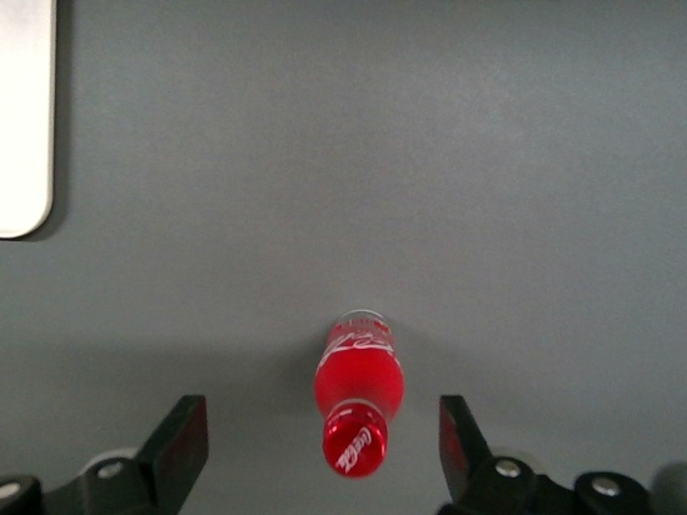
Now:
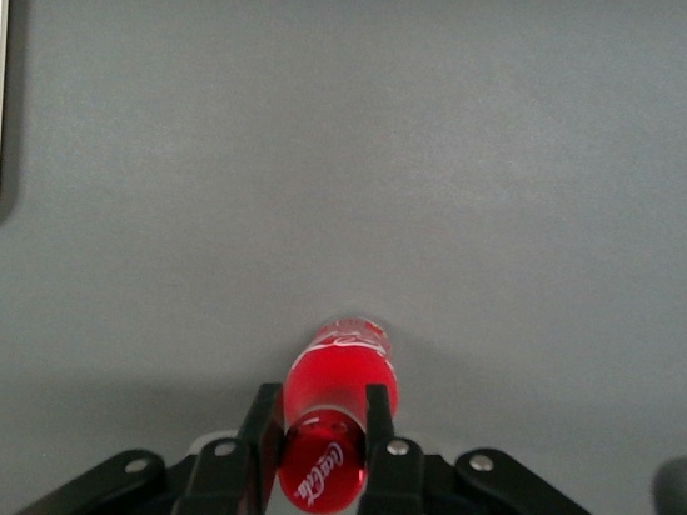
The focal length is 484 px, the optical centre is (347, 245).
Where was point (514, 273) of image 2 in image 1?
[498, 277]
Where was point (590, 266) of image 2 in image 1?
[563, 273]
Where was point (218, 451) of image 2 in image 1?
on the gripper
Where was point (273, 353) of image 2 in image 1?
[291, 344]
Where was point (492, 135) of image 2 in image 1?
[482, 157]
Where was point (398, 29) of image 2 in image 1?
[401, 61]
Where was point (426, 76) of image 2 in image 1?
[424, 105]
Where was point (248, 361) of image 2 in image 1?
[269, 351]
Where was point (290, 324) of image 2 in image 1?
[306, 319]
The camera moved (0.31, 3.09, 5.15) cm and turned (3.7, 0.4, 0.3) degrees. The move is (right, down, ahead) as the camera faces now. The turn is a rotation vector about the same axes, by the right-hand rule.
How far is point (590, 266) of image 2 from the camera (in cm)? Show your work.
In image 1: (563, 273)
Lens distortion: small
With the camera's turn undone = (563, 273) rotated by (-3.7, -0.4, -0.3) degrees = (560, 303)
Parallax in y = 303 - 266 = 37 px
Pixels from centre = 303 - 245 = 58 px
Depth = (focal length · move down - pixels from centre · move ahead) / parallax = (484 · 3.09 - 58 · 5.15) / 37 = (1495.56 - 298.7) / 37 = 1196.86 / 37 = 32.3 cm
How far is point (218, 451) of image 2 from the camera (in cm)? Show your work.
In image 1: it moves with the camera, so can't triangulate
Depth by eye ≈ 10.7 cm
